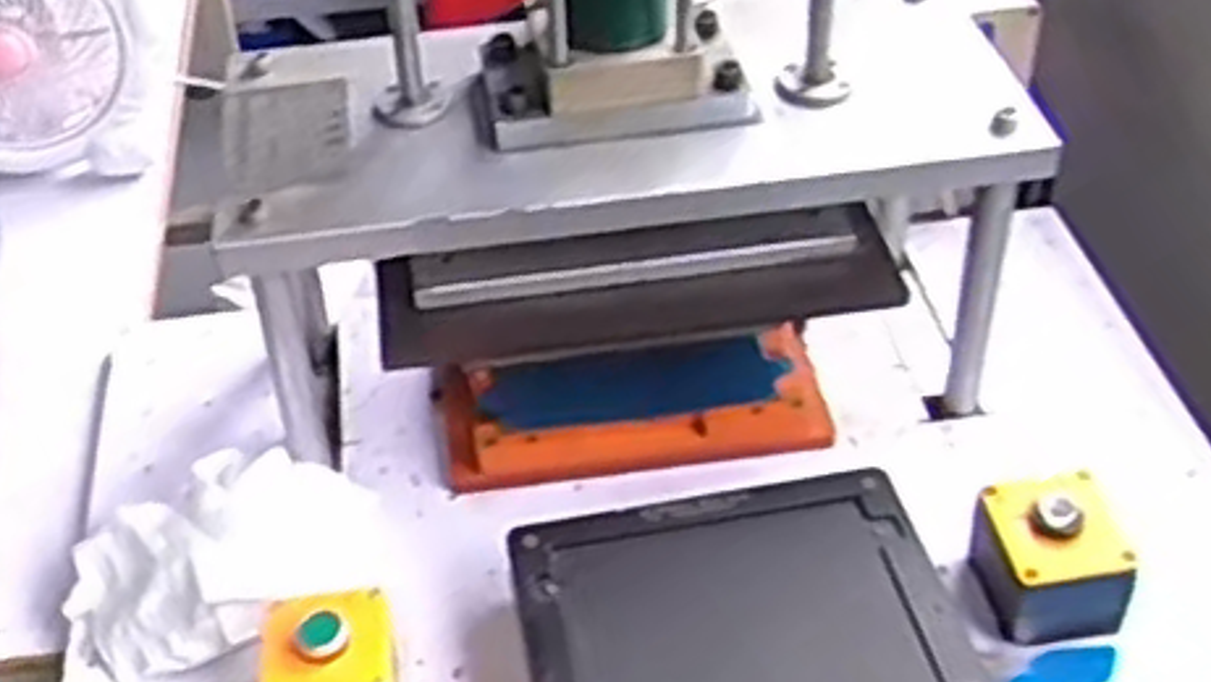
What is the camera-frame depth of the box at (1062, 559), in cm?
89.8
